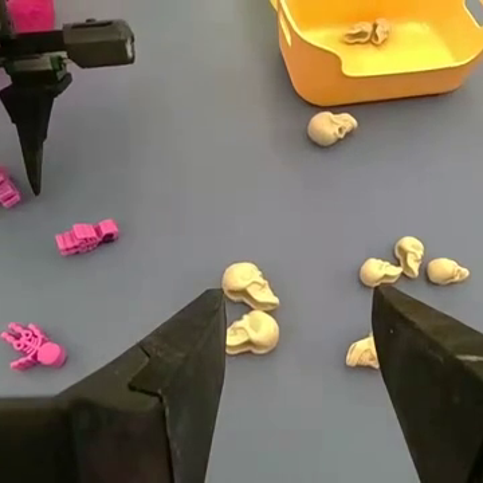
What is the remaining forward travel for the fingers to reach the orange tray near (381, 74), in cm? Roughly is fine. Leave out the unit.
22
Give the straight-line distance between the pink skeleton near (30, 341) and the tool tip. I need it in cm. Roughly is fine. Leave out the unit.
18
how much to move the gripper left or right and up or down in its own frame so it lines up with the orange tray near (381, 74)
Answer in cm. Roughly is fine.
7 right and 6 up
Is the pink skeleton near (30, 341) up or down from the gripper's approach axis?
down
